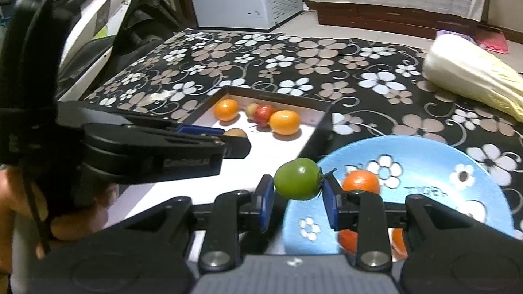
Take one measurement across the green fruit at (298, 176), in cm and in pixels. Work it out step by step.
Real span ≈ 2.1 cm
Edges: (298, 158), (298, 200)
Apparent span = 200 - 158 = 42 px
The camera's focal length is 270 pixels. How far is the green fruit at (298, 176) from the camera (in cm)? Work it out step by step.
Distance from the camera = focal length × real span / apparent span = 270 × 2.1 / 42 = 13.5 cm
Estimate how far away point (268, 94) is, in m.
0.365
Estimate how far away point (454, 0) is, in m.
1.339
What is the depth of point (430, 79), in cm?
38.9
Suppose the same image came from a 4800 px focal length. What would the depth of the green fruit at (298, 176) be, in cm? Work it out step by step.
Distance from the camera = focal length × real span / apparent span = 4800 × 2.1 / 42 = 240.0 cm
